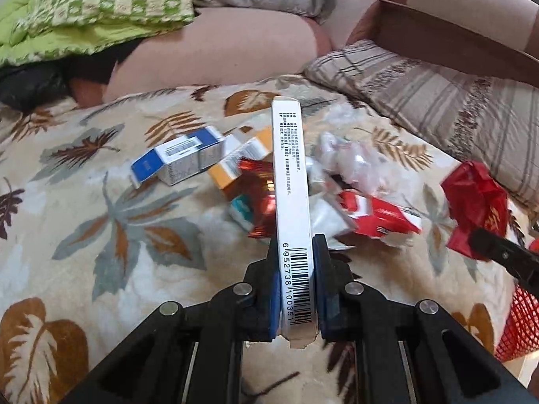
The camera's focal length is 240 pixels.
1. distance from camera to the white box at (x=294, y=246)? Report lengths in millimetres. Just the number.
99
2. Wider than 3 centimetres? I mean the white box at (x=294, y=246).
no
